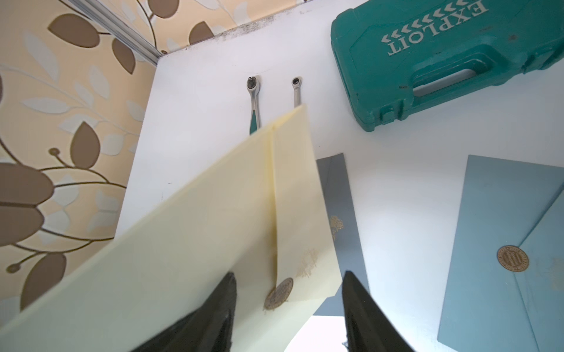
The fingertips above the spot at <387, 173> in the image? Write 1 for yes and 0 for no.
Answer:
0.
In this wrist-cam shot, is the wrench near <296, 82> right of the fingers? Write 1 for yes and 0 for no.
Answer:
1
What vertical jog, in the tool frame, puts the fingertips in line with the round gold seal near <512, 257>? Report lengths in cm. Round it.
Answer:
Down: 9cm.
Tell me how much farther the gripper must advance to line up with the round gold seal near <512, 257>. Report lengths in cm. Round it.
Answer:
10cm.
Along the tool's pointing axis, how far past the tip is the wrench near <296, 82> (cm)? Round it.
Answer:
37cm.
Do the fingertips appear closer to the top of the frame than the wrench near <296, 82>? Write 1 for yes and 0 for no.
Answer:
0.
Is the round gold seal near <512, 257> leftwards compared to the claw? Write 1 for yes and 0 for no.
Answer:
0
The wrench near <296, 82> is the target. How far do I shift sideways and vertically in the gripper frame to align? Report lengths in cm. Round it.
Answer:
Right: 2cm / up: 6cm.
